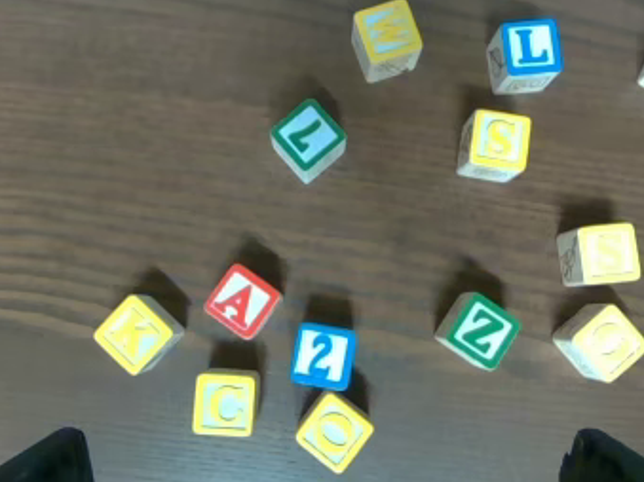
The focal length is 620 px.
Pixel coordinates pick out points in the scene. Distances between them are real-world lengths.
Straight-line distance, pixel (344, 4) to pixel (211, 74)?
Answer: The distance is about 3.5 inches.
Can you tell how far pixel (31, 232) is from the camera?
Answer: Looks like 13.7 inches.
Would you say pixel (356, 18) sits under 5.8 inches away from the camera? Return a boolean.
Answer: False
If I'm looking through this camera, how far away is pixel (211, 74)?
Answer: Depth: 14.2 inches.
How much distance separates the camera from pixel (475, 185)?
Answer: About 13.9 inches from the camera.
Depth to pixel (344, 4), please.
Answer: Its depth is about 14.4 inches.
